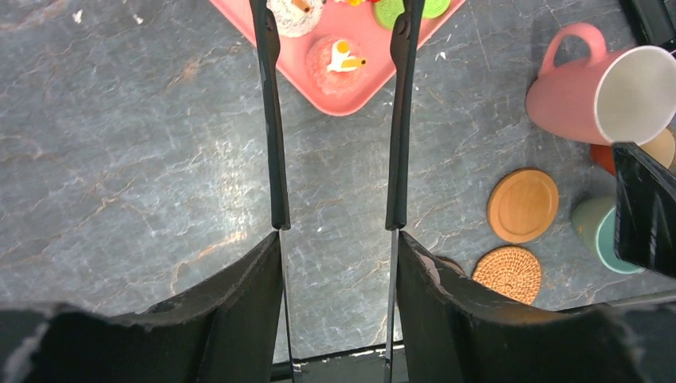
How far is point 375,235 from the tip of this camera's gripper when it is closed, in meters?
0.24

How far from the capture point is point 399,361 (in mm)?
423

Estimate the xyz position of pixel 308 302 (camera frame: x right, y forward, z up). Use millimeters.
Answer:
(-40, 396, -127)

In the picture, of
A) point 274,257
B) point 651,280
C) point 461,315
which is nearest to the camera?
point 461,315

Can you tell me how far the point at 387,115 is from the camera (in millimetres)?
357

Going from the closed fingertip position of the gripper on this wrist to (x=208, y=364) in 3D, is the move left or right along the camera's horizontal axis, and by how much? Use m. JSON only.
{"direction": "left", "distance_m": 0.022}

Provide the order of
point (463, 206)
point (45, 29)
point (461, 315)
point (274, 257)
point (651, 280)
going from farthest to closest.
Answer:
point (651, 280)
point (463, 206)
point (45, 29)
point (274, 257)
point (461, 315)

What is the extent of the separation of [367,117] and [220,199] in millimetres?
172

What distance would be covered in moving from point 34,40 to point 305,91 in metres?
0.23

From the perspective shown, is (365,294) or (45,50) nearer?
(45,50)

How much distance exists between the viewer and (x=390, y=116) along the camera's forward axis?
1.172 ft

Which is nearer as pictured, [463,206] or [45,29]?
[45,29]

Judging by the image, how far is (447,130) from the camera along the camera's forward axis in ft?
1.22

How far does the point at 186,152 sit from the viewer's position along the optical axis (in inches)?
13.13

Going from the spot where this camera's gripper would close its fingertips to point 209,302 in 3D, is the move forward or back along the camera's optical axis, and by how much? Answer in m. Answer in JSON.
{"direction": "back", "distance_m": 0.073}

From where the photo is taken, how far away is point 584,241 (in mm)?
398

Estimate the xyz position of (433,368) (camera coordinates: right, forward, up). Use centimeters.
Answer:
(2.1, 8.0, -4.1)

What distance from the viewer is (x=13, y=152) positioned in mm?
309

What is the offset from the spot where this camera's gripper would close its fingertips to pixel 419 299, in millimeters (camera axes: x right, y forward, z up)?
(23, -56, -10)

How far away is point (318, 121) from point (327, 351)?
272mm

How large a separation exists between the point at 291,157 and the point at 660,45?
411 mm

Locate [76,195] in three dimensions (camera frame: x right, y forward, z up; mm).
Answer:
(-256, 327, -2)

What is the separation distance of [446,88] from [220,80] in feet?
0.74

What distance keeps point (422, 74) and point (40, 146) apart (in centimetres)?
36.9

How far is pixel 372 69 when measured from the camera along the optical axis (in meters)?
0.34

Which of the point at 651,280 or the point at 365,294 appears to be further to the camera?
the point at 651,280

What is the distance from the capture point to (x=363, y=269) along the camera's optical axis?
396mm
